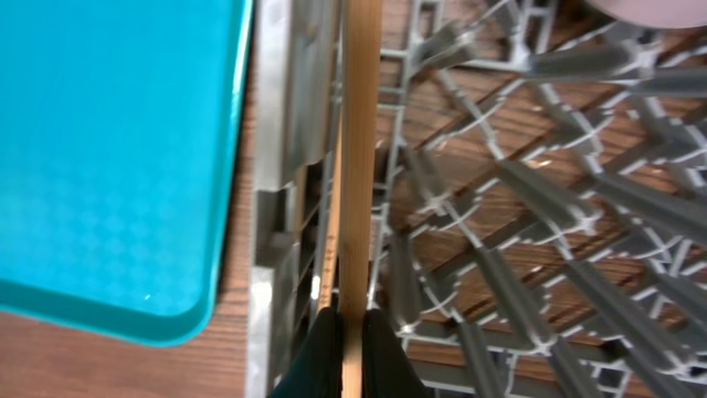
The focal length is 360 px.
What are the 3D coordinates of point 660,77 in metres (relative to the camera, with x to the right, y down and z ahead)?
(0.144, -0.056, 0.165)

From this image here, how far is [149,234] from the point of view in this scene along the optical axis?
0.242m

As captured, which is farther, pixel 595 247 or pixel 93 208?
pixel 93 208

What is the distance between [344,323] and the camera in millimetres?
86

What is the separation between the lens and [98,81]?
0.213 m

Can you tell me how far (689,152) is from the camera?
17.0cm

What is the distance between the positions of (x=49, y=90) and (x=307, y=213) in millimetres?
181

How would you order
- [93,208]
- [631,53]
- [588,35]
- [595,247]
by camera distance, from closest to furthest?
1. [631,53]
2. [588,35]
3. [595,247]
4. [93,208]

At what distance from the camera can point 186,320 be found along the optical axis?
0.837ft

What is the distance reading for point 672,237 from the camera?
7.43 inches

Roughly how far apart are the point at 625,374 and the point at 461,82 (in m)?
0.214

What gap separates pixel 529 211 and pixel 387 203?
8.5 cm

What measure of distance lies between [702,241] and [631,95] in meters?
0.084

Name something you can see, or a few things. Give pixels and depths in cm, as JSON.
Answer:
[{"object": "chopsticks", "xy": [356, 166], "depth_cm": 7.4}]

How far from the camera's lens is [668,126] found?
17.9 cm

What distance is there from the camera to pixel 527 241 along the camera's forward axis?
0.652 feet

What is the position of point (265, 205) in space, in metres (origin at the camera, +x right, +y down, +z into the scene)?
(-0.030, 0.003, 0.127)

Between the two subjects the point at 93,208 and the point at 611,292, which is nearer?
the point at 611,292
